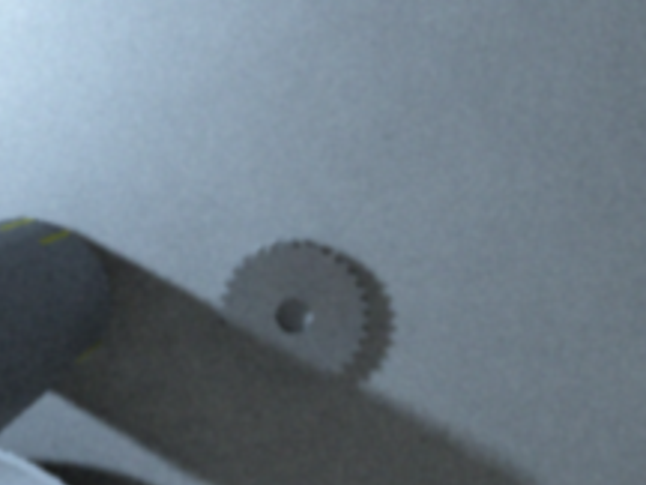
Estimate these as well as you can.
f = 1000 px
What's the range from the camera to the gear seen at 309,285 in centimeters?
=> 32.9 cm.
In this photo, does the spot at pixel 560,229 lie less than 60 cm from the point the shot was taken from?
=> Yes.
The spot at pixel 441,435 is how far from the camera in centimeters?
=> 34.2 cm.
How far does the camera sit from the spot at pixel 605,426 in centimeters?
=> 33.8 cm.
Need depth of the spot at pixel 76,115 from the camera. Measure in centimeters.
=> 33.4 cm.
